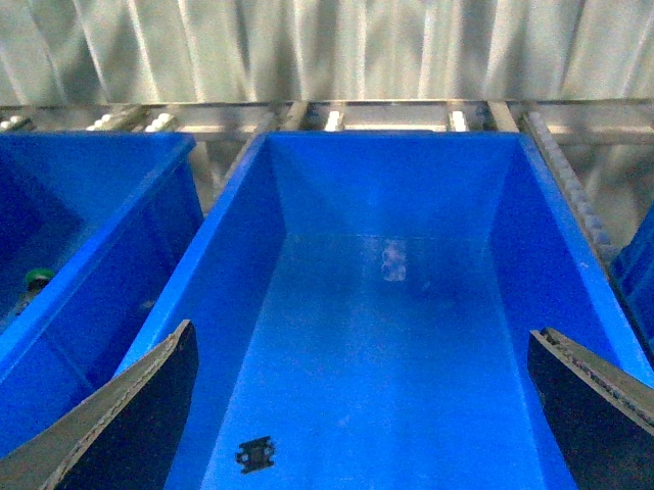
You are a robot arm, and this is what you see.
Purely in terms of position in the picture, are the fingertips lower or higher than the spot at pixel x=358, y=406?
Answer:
higher
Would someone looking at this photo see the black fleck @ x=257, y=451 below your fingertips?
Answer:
yes
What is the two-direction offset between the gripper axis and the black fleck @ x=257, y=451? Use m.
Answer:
left by 0.077, then down by 0.298
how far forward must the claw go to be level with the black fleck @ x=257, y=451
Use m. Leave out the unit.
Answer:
0.167
